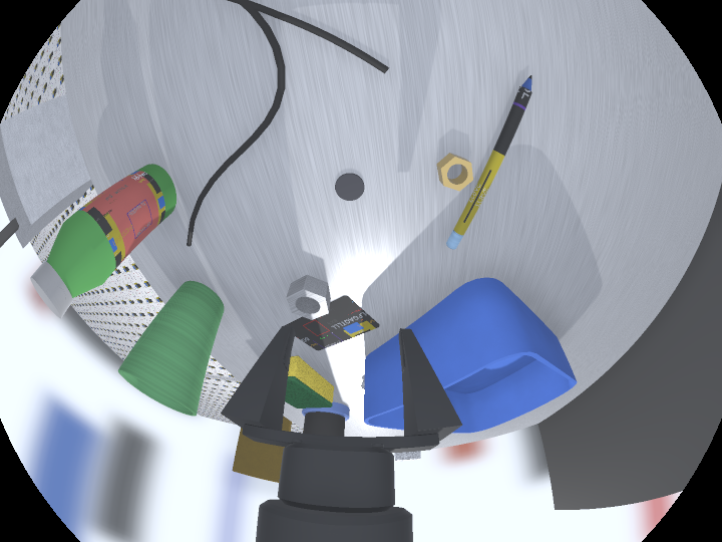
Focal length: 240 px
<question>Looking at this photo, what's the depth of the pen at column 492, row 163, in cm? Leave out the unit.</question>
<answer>12.1</answer>
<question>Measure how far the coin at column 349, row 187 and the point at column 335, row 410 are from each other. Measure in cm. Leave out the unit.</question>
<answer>37.5</answer>
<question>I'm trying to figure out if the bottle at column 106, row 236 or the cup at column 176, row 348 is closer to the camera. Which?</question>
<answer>bottle</answer>
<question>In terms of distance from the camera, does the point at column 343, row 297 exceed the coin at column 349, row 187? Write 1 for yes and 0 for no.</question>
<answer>1</answer>
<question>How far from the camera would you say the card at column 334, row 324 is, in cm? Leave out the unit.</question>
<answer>23.1</answer>
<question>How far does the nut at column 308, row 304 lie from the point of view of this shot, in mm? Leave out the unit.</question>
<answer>204</answer>
